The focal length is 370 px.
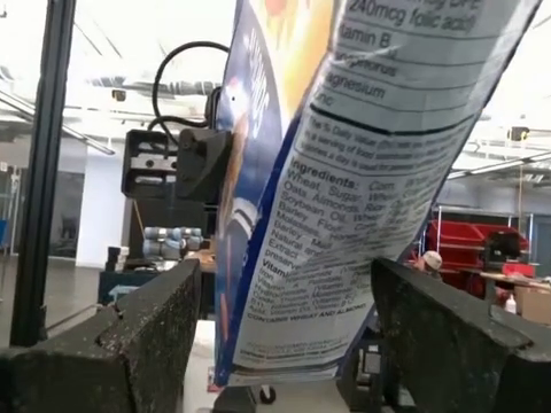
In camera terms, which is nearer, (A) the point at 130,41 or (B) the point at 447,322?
(B) the point at 447,322

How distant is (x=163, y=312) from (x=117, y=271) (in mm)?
2794

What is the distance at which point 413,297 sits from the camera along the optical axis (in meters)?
0.086

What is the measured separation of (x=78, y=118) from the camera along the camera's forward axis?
4.443m

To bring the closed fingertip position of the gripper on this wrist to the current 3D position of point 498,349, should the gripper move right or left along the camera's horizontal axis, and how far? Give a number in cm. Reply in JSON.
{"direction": "right", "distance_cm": 3.3}

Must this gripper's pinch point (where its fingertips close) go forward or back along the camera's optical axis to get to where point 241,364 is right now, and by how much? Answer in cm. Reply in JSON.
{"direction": "forward", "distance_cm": 3.1}

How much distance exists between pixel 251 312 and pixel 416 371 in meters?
0.057

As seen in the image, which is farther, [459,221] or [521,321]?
[459,221]

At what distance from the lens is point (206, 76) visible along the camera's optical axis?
149.32 inches

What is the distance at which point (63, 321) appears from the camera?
10.777 feet

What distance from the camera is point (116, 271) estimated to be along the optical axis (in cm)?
259.3

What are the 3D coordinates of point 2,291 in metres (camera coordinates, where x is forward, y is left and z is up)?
(3.936, 3.079, -0.965)

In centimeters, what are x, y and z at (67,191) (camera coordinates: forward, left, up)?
(440.9, 258.8, 19.2)

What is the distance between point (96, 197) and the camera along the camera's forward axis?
4.440 metres

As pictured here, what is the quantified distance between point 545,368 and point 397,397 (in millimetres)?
3102

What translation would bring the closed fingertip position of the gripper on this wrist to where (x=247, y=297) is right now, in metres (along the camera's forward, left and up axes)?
(0.015, 0.013, -0.012)

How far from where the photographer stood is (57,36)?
24.13 inches

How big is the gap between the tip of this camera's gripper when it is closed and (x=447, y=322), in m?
0.047

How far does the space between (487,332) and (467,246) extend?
15.404 ft

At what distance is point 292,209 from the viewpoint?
107 mm

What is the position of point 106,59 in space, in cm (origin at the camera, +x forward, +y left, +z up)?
(370.6, 175.5, 152.5)

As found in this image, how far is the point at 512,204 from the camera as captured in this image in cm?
443.7

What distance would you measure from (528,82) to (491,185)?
4.387 ft

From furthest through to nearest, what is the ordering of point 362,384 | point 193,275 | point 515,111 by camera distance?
point 515,111, point 362,384, point 193,275

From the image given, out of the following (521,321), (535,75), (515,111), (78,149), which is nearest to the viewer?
(521,321)

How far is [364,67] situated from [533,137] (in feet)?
16.498

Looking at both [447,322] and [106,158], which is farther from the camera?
[106,158]
